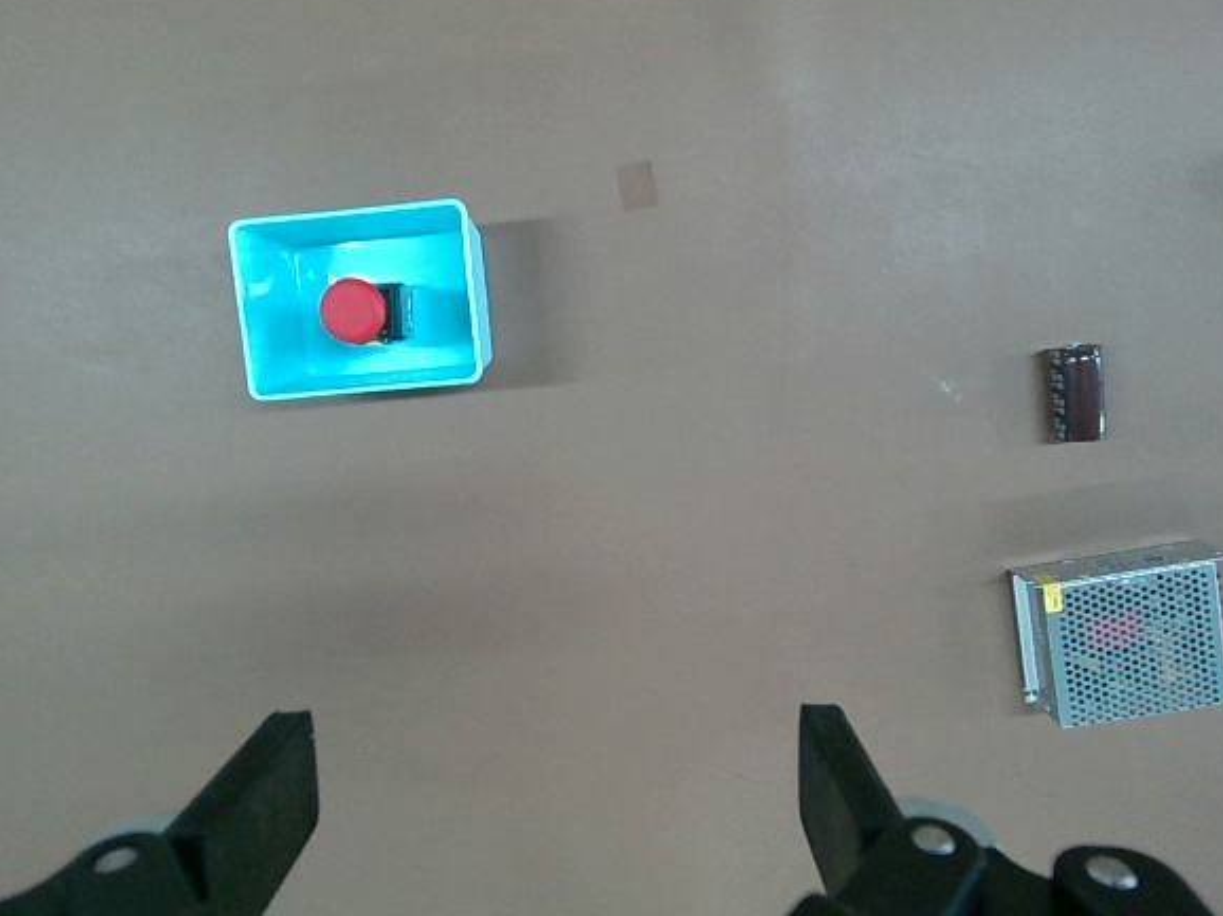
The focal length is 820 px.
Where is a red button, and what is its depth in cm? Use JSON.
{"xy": [350, 303], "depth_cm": 47.6}
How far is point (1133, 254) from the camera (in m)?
0.533
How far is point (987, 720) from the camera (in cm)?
57.1
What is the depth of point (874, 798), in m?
0.116
